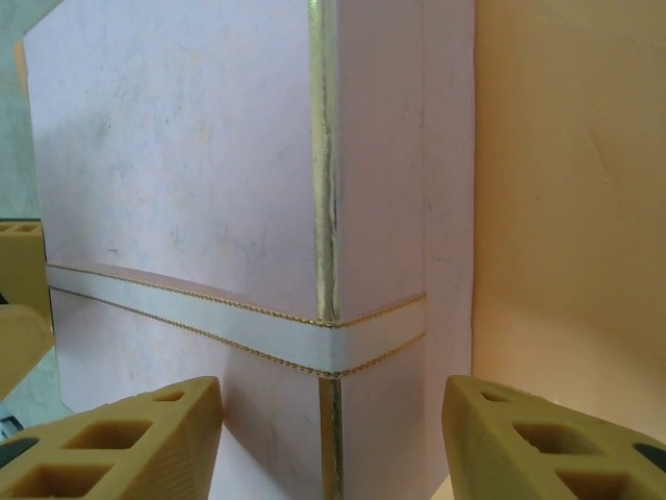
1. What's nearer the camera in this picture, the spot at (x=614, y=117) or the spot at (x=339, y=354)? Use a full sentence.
From the camera's viewpoint, the closer of the spot at (x=614, y=117) and the spot at (x=339, y=354) is the spot at (x=339, y=354).
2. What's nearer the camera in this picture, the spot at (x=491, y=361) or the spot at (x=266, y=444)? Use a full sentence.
From the camera's viewpoint, the closer of the spot at (x=491, y=361) and the spot at (x=266, y=444) is the spot at (x=266, y=444).
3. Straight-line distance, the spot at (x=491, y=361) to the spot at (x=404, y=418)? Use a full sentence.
Taking depth into account, the spot at (x=491, y=361) and the spot at (x=404, y=418) are 0.048 m apart.
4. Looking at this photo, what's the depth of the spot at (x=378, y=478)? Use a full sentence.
Relative to the camera, the spot at (x=378, y=478) sits at a depth of 0.081 m.
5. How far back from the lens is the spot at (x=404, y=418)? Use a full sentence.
The spot at (x=404, y=418) has a depth from the camera of 0.088 m.
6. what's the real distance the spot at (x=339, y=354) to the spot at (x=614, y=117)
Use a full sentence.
The distance of the spot at (x=339, y=354) from the spot at (x=614, y=117) is about 0.088 m.
